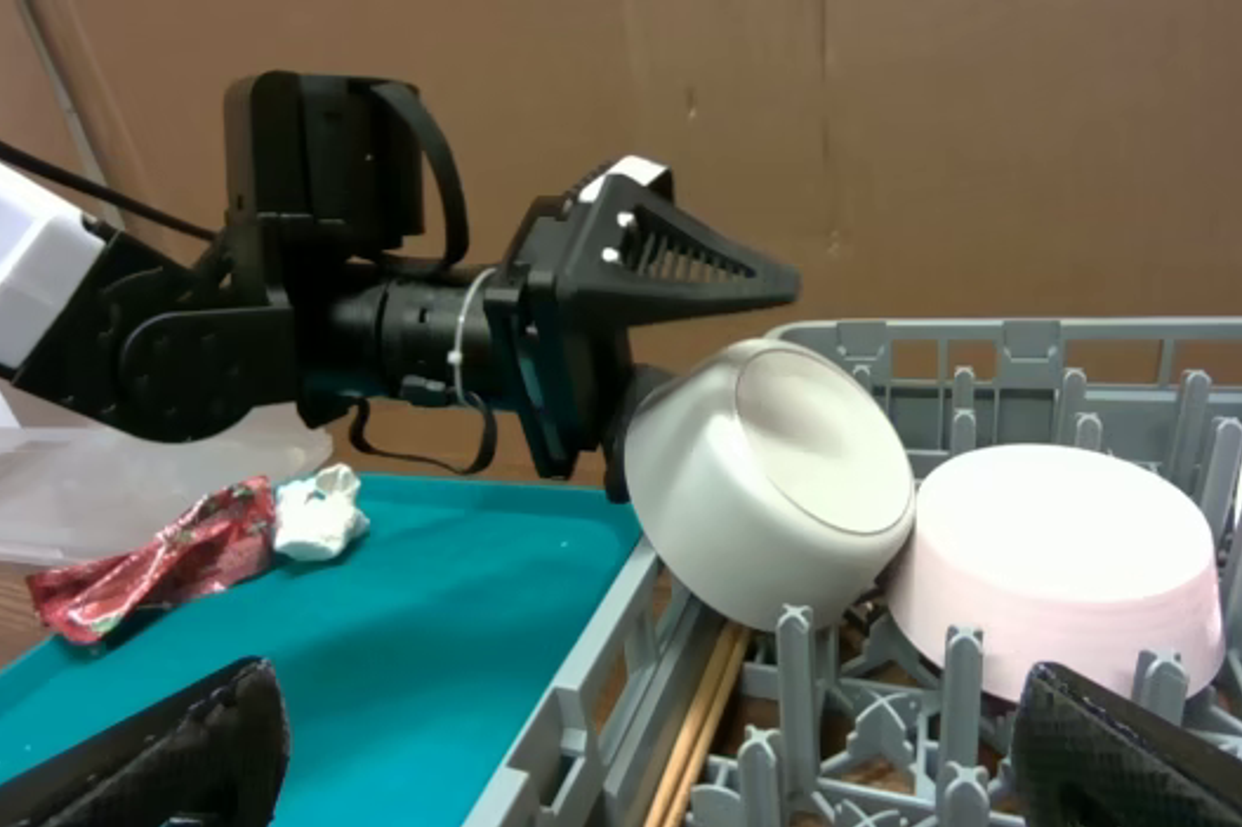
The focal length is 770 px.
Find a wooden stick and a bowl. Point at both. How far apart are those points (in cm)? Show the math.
Wooden stick: pixel (696, 710), depth ~ 29.2 cm
Bowl: pixel (771, 479), depth ~ 26.6 cm
Difference in the image plane ~ 9.3 cm
Depth difference = 29.2 - 26.6 = 2.6 cm
Distance = sqrt(difference in the image plane**2 + depth difference**2) = sqrt(9.3**2 + 2.6**2) = 9.7 cm
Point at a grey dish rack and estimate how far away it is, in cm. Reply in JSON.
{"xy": [566, 797], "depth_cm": 20.9}
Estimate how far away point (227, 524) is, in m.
0.463
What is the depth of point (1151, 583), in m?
0.238
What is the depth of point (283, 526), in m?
0.468
